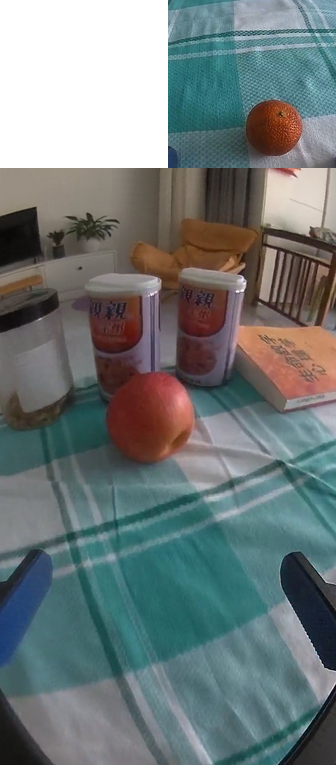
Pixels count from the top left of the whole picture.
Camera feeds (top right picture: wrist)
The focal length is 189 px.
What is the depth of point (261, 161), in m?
0.108
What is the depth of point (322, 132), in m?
0.118
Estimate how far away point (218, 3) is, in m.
0.221
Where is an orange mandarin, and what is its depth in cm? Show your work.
Pixel: (274, 132)
Edges: (245, 127), (302, 127)
Span in the image = 302 - 245 = 57 px
Actual span ≈ 3.1 cm
Depth = focal length * actual span / span in the image = 189 * 3.1 / 57 = 10.3 cm
